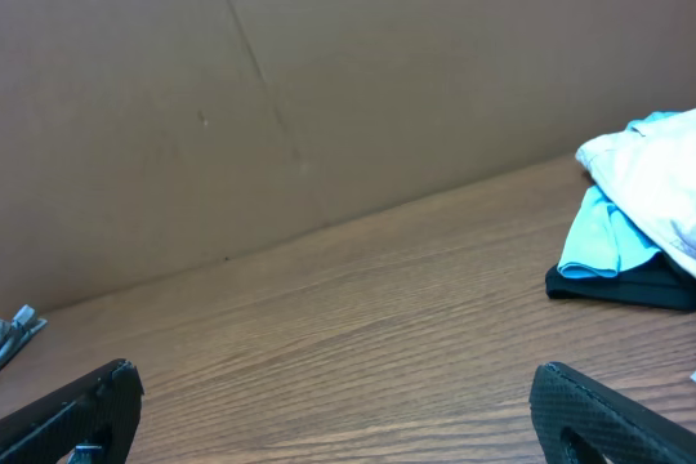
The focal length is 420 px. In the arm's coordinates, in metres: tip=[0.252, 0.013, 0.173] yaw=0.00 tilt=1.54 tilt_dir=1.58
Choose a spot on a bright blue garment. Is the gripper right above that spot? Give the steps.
Bright blue garment: at (606, 249)
Where the gripper would land: below the image
Offset right in the image ~ 0.172 m
Offset up in the image ~ 0.225 m
Image right, in the arm's axes = (cos(yaw), sin(yaw)) = (cos(0.00), sin(0.00)) = (1.000, 0.000)
Image up, in the arm's axes = (-sin(yaw), cos(yaw)) = (0.000, 1.000)
Move = offset right * image right + offset up * image up = 0.172 * (1.000, 0.000) + 0.225 * (0.000, 1.000) = (0.172, 0.225) m
Target = tip + move = (0.252, 0.013) + (0.172, 0.225) = (0.424, 0.238) m
Length of the move = sqrt(0.172**2 + 0.225**2) = 0.283 m
Lined up (within 0.02 m)? 0.283 >= 0.02, so no
